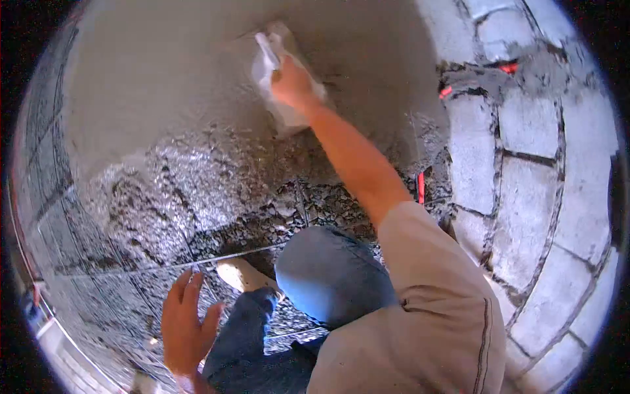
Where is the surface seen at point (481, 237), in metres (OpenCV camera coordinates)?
(0.568, 0.125, 0.516)

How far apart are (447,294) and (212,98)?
0.565m

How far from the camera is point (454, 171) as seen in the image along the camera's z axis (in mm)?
591

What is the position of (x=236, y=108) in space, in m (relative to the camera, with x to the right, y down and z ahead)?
(-0.190, -0.222, 0.419)

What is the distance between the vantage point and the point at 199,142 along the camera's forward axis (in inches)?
17.03

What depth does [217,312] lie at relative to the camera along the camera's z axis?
0.779 feet

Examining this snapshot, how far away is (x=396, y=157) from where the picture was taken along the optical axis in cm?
58.7

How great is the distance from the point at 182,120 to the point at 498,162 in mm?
870

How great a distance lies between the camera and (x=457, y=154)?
21.49 inches

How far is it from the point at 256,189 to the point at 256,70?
0.312 m

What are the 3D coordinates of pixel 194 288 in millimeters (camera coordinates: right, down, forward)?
(-175, 124, 231)

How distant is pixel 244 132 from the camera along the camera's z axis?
0.446 metres

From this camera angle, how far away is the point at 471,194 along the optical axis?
0.534m

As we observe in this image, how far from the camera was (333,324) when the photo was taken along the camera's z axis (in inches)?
12.08

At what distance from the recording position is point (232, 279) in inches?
23.24
